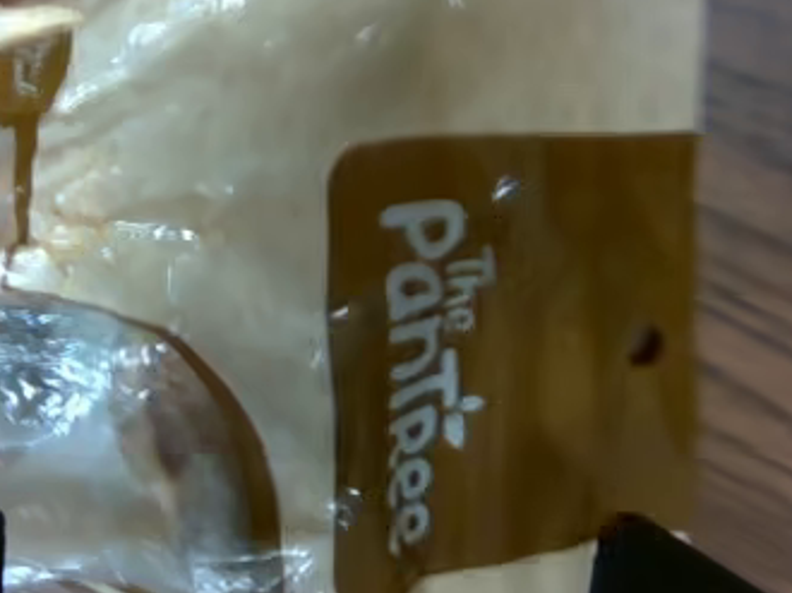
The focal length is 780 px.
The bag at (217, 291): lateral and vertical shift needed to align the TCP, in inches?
Move 0.6 inches left and 0.4 inches up to align with the bag.
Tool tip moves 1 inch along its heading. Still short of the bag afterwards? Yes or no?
yes
